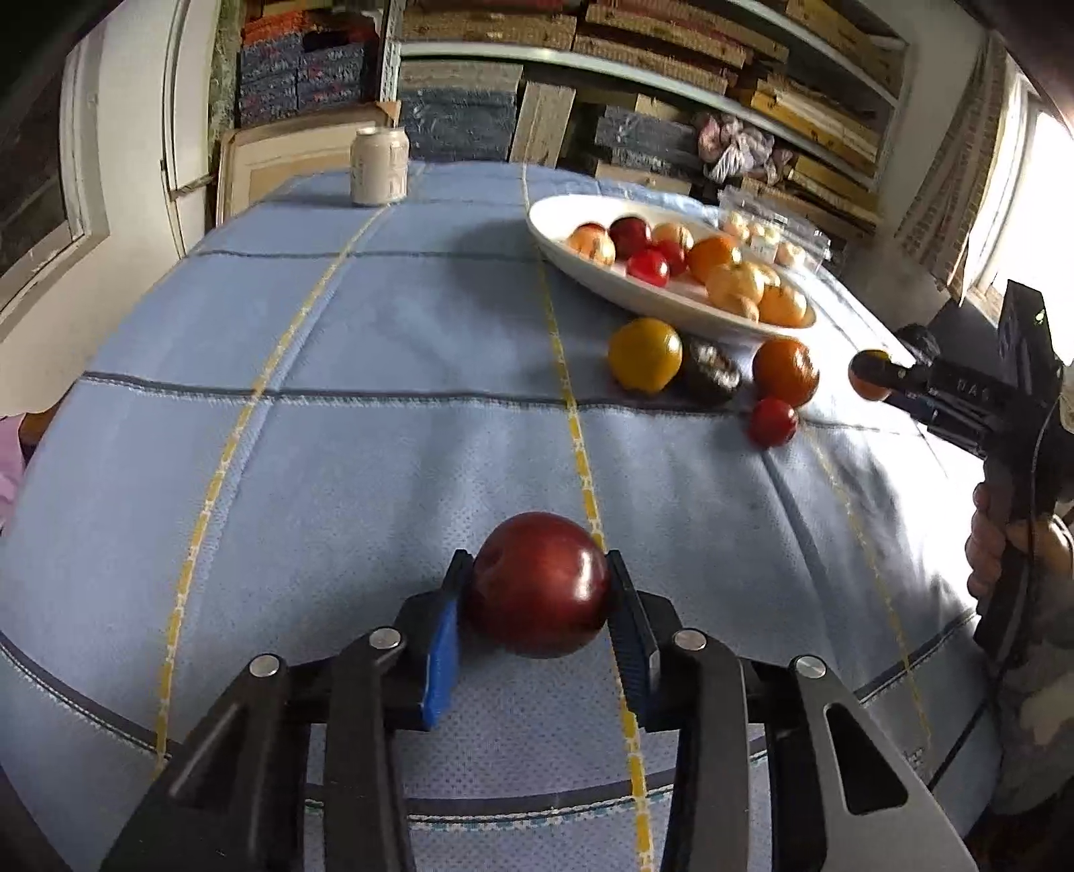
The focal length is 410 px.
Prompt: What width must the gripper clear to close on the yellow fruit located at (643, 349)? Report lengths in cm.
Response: 3.8

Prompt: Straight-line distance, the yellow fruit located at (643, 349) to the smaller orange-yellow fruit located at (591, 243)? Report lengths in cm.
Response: 11.7

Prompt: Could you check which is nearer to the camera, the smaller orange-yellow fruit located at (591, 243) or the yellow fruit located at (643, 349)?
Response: yellow fruit

